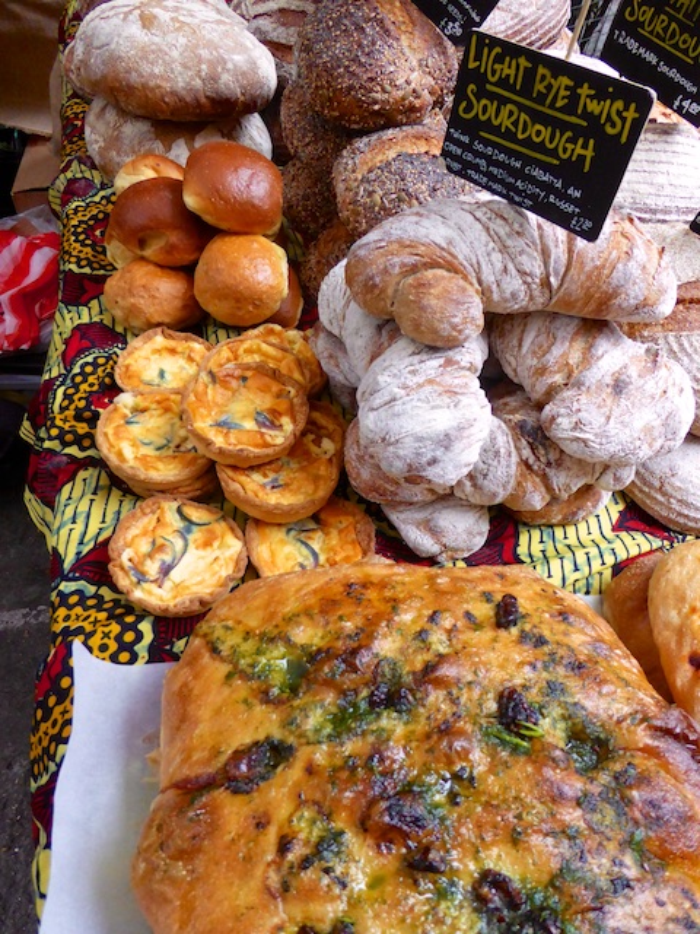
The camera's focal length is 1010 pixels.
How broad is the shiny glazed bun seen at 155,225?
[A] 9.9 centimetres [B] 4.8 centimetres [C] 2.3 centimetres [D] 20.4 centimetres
[A]
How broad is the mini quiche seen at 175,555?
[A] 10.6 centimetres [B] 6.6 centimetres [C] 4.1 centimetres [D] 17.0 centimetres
[A]
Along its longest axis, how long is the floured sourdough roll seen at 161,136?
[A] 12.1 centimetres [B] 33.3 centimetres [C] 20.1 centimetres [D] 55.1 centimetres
[C]
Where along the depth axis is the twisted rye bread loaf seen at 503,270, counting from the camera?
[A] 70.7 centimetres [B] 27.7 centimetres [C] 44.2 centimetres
[A]
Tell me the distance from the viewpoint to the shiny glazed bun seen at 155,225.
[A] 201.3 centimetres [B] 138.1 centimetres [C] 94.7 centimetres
[C]
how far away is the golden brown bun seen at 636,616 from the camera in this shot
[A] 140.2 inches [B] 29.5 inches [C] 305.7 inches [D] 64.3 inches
[B]
